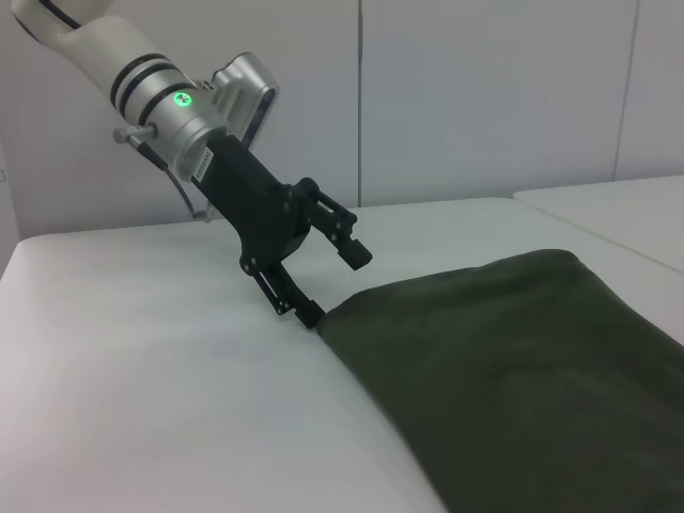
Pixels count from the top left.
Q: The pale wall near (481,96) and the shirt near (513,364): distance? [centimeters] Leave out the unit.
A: 51.4
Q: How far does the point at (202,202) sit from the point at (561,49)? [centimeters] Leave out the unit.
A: 50.7
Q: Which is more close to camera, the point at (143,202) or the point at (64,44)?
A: point at (64,44)
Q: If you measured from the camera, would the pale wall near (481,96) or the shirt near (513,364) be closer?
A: shirt
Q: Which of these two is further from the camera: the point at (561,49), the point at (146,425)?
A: point at (561,49)
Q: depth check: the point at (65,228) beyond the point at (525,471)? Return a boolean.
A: True
